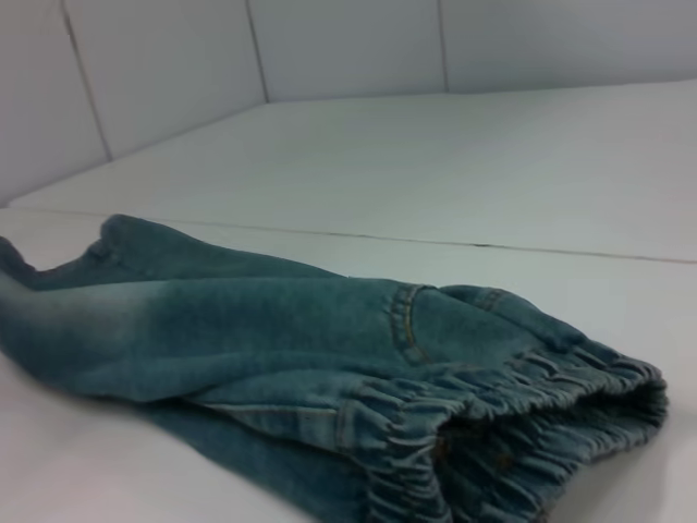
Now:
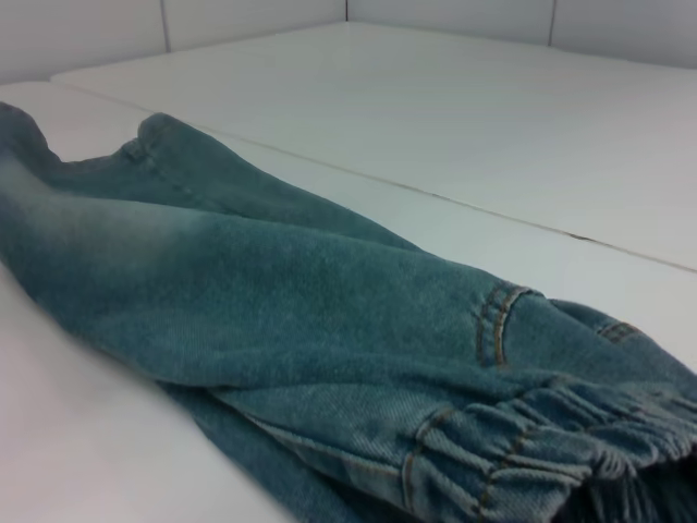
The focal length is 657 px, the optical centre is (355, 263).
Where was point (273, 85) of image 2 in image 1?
[211, 171]
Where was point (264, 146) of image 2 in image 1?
[210, 224]
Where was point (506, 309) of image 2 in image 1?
[409, 303]
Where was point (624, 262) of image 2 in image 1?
[516, 256]
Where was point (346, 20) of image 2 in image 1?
[267, 102]
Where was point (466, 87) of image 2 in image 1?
[380, 141]
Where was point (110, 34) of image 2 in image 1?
[55, 155]
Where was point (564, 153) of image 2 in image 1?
[466, 180]
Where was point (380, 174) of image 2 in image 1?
[313, 228]
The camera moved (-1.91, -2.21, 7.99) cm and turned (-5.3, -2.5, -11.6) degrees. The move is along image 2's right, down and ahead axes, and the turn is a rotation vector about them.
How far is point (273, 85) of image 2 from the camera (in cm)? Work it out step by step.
In image 1: (211, 171)
Lens distortion: small
Corrected for the turn = (211, 171) rotated by (5.3, 2.5, 11.6) degrees = (266, 85)
Disparity in x = 266 - 273 = -7 px, too small to triangulate
Estimated depth: about 78.7 cm
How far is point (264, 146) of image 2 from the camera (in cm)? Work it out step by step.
In image 1: (210, 224)
Lens distortion: small
Corrected for the turn = (210, 224) rotated by (5.3, 2.5, 11.6) degrees = (255, 138)
Disparity in x = 255 - 264 = -9 px, too small to triangulate
Estimated depth: about 59.1 cm
